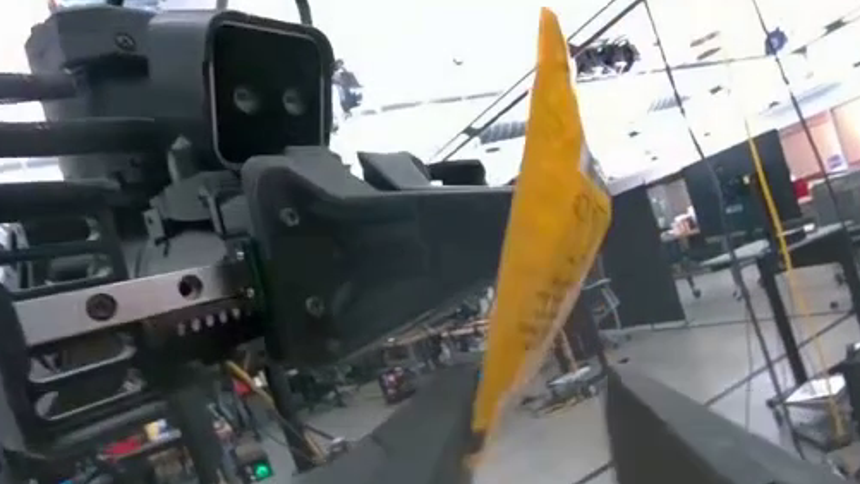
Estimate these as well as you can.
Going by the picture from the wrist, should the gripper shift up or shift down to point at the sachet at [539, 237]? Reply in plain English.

In image space, the end effector points at the sachet at [539, 237] after moving up.

